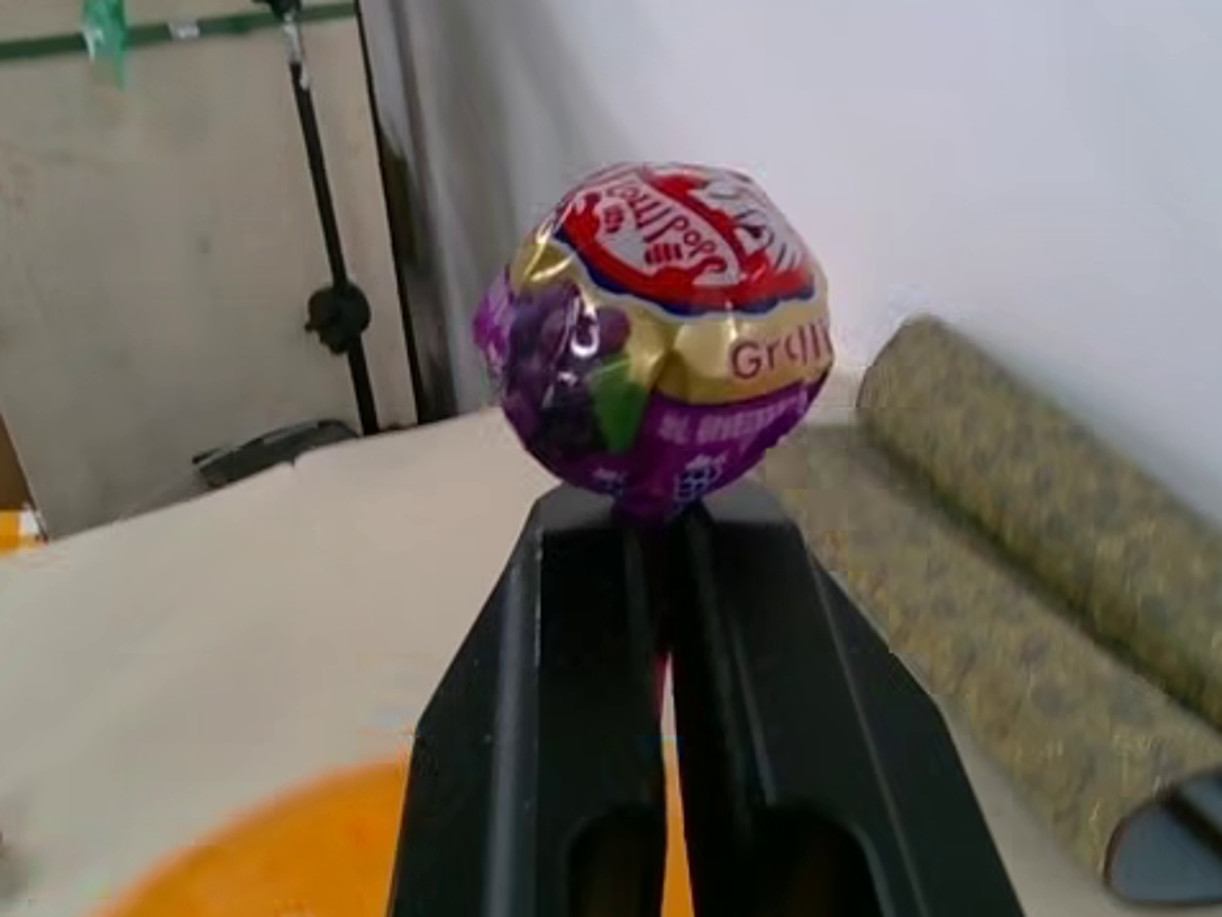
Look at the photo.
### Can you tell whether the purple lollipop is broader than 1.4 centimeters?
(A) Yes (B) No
(A) Yes

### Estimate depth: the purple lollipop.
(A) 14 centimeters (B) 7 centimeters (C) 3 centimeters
(B) 7 centimeters

